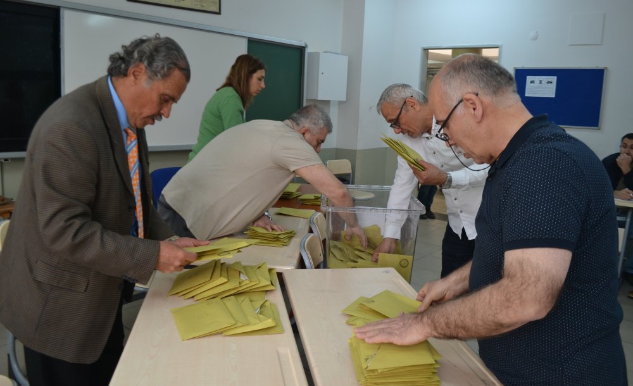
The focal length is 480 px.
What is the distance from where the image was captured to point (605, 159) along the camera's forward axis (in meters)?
5.20

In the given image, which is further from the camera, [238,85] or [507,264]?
[238,85]

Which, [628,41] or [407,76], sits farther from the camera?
[407,76]

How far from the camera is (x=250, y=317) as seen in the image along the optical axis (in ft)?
4.87

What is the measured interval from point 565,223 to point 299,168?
149cm

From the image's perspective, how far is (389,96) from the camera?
8.16 ft

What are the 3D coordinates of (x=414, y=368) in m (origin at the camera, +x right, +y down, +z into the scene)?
(0.24, 0.44, 1.20)

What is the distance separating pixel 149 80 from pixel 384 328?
3.39ft

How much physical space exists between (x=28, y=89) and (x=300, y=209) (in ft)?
7.62

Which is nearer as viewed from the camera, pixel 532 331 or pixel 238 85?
pixel 532 331

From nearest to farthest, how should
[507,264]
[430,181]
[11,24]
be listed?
[507,264] < [430,181] < [11,24]

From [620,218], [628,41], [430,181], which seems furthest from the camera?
[628,41]

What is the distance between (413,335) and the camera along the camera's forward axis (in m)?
1.21

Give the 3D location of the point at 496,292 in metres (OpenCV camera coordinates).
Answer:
(0.39, 0.21, 1.04)

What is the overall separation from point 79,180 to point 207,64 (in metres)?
3.79

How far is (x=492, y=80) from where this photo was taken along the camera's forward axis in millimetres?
1157

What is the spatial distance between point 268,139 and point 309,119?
32 centimetres

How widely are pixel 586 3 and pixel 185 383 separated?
6.55 m

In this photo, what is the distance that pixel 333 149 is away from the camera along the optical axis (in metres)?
7.00

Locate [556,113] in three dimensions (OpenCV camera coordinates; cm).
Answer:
(309, -102, 619)

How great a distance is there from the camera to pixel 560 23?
6.04 m

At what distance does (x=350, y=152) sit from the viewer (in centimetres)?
689

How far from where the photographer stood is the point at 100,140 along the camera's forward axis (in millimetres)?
1446
